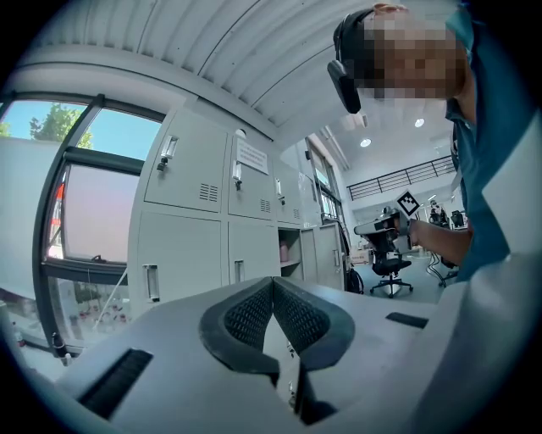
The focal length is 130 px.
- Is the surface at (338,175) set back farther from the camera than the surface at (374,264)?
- yes
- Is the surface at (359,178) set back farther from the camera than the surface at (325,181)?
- yes
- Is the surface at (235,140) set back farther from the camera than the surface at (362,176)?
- no
